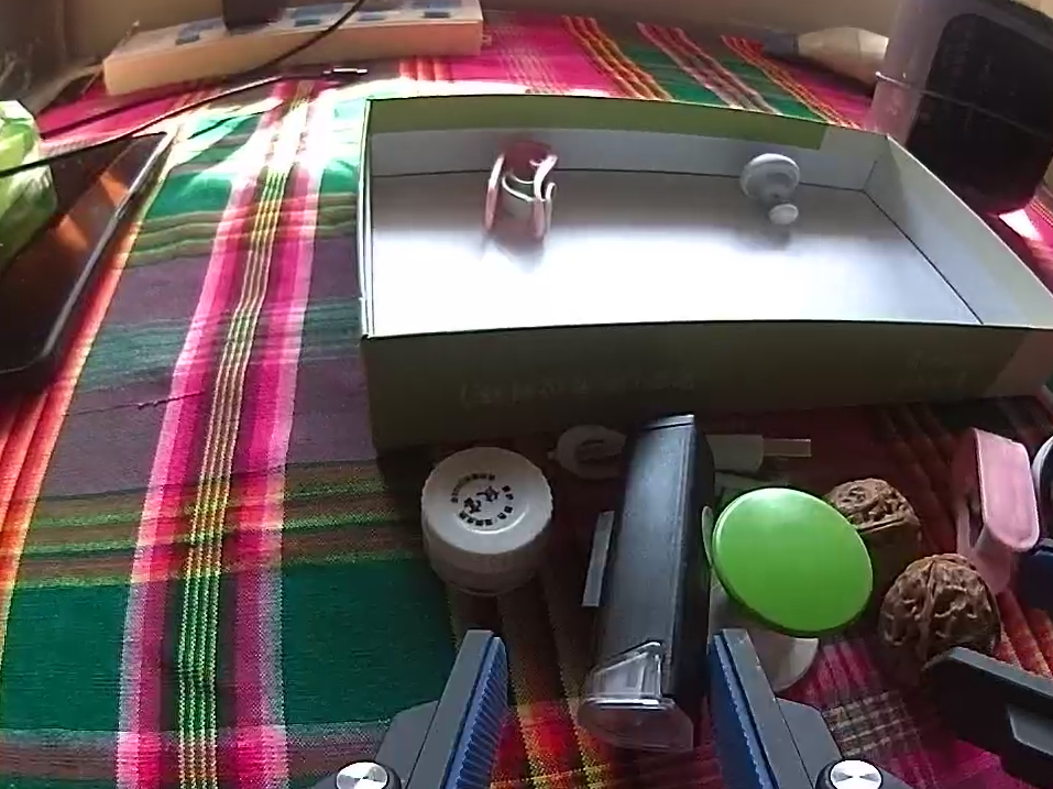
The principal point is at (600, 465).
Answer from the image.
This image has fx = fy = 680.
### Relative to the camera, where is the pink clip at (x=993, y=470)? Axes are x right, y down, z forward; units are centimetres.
[10.7, -0.2, 16.5]

